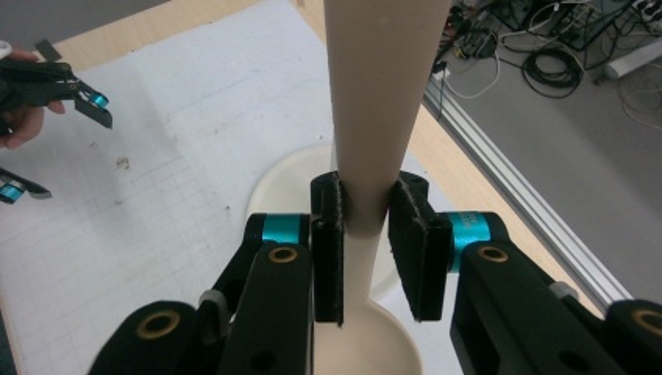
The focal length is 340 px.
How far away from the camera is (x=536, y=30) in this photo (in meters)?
1.439

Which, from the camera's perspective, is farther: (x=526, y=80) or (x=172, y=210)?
(x=526, y=80)

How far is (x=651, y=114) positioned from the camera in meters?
1.350

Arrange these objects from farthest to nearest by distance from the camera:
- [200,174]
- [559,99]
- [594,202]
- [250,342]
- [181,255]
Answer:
1. [559,99]
2. [594,202]
3. [200,174]
4. [181,255]
5. [250,342]

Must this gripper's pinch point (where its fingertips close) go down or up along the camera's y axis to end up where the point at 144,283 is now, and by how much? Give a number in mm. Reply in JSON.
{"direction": "down", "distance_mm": 104}

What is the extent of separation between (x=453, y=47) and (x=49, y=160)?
1429 mm

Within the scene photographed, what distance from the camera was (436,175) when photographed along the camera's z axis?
18.06 inches

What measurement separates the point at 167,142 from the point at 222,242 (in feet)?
0.536

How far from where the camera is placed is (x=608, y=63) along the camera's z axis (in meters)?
1.345

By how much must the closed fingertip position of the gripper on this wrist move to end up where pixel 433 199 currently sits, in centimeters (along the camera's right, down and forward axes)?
(12.5, 0.9, 33.0)

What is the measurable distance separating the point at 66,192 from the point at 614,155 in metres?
1.645

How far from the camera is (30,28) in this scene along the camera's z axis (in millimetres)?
1333

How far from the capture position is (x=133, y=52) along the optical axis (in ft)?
1.691

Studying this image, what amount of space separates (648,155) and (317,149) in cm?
147.6

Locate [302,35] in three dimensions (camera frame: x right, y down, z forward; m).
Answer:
(-0.045, -0.243, 0.543)

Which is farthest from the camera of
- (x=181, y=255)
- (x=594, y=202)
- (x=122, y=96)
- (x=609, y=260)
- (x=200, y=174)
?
(x=594, y=202)

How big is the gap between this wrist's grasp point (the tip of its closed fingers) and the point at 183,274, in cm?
34.6

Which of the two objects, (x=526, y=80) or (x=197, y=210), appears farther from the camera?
(x=526, y=80)

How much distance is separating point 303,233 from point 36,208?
0.486m

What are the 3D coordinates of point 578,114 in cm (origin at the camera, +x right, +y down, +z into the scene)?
(98.4, -28.6, 133.6)

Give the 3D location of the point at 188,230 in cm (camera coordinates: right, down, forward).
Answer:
(-17.3, 5.3, 41.2)

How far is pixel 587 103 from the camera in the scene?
1.357 m

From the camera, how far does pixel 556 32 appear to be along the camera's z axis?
1.420 metres

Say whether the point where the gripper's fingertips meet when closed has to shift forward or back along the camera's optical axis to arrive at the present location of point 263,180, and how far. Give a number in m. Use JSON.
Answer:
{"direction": "forward", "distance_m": 0.317}

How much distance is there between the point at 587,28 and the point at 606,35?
256 millimetres

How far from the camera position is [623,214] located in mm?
1183
